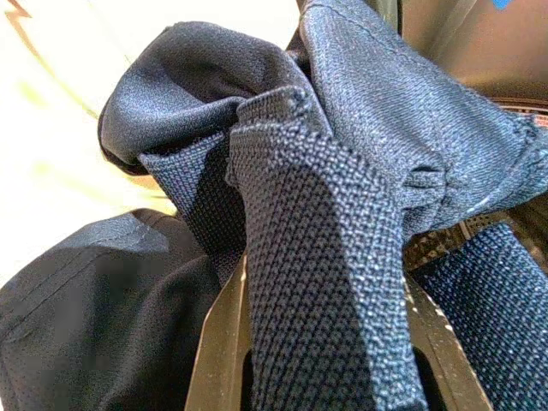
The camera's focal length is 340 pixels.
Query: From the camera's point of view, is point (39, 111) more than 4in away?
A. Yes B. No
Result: A
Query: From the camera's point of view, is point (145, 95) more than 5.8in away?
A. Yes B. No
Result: B
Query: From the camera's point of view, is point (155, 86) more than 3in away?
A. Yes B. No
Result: A
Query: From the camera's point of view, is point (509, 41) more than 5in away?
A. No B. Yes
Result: B
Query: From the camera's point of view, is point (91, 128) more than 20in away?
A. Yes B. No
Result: B
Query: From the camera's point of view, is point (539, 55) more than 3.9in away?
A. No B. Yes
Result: B
